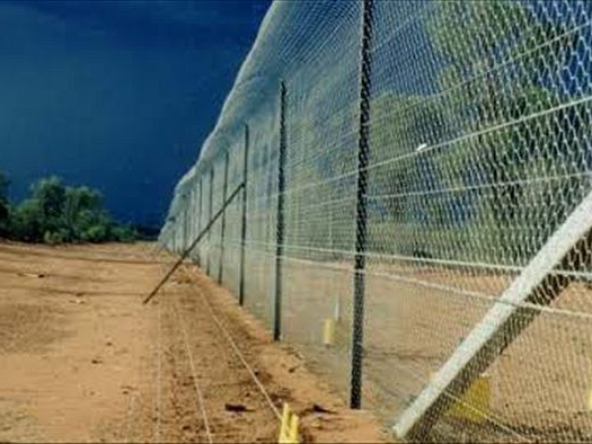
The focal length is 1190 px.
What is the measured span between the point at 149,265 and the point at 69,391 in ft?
96.5

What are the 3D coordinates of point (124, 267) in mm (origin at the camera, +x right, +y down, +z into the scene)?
(-4792, 1277, 33386)

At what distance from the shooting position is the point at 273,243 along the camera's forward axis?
1123 cm

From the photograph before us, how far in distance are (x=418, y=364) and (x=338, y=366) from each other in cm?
105

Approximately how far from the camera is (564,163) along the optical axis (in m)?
3.70

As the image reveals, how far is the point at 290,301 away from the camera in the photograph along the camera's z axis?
34.1ft

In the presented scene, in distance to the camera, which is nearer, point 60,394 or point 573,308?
point 573,308

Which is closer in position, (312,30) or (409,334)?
(409,334)

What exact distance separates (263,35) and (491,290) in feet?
25.3

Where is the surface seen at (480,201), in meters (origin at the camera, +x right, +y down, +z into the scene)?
(0.68, -0.08, 4.42)

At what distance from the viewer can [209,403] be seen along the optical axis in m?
6.77

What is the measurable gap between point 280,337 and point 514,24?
6858 mm

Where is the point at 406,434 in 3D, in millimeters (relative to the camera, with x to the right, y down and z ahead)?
(469, 902, 5065)

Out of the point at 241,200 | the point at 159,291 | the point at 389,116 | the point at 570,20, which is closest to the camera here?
the point at 570,20

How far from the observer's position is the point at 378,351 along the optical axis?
6.67 meters

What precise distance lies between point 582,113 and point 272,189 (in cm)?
856

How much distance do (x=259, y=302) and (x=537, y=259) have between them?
31.5 feet

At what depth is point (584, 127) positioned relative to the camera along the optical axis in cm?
354

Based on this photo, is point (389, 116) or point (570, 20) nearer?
point (570, 20)

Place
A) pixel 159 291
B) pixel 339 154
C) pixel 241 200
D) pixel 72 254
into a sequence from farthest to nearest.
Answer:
1. pixel 72 254
2. pixel 159 291
3. pixel 241 200
4. pixel 339 154

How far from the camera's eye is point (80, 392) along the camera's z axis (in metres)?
7.06

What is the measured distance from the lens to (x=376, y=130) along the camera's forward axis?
6284 millimetres

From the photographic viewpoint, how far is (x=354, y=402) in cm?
634
